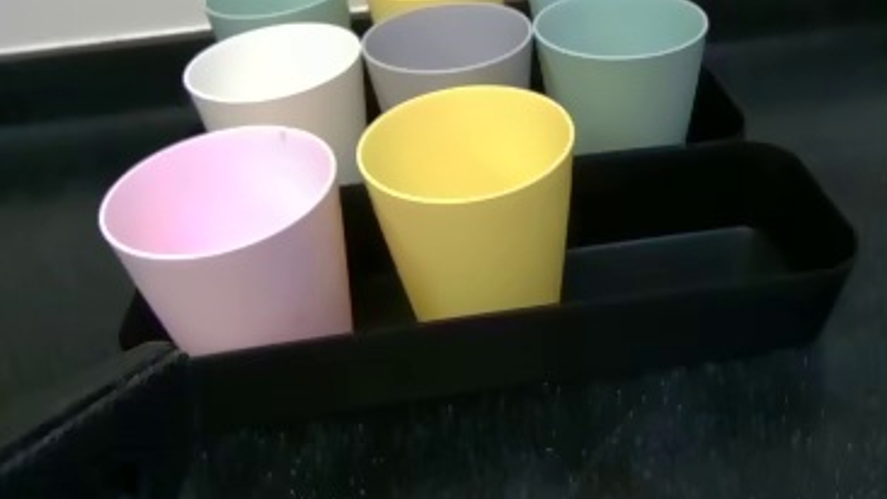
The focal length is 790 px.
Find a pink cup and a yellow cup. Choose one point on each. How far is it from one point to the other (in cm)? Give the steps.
Pink cup: pixel (221, 224), depth: about 29.6 cm
Yellow cup: pixel (464, 151), depth: about 31.0 cm
Difference in the image plane: about 9.5 cm
Depth difference = 31.0 - 29.6 = 1.4 cm
Distance = sqrt(difference in the image plane^2 + depth difference^2) = sqrt(9.5^2 + 1.4^2) = 9.6 cm
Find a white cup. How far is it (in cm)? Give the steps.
Position in the image: (308, 98)
Opposite edges: (195, 104), (364, 104)
Size in the image = 364 - 195 = 169 px
Physical size: about 7.1 cm
Depth = focal length * physical size / size in the image = 790 * 7.1 / 169 = 33.2 cm
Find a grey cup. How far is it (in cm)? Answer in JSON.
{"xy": [454, 44], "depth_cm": 38.4}
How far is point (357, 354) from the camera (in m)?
0.266
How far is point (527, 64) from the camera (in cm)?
35.3
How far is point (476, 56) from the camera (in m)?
0.381
